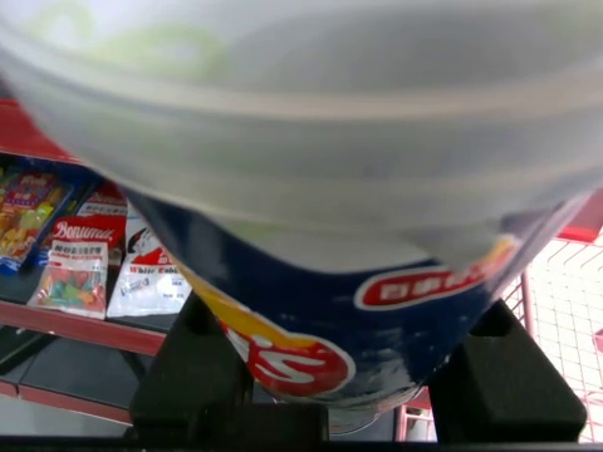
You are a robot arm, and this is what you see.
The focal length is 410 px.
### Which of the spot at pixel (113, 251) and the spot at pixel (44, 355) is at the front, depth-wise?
spot at pixel (113, 251)

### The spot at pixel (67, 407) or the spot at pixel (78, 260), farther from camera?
spot at pixel (67, 407)

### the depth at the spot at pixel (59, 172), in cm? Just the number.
78.9

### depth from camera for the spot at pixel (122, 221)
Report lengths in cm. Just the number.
70.9

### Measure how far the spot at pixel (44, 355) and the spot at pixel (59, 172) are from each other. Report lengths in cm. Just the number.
53.4

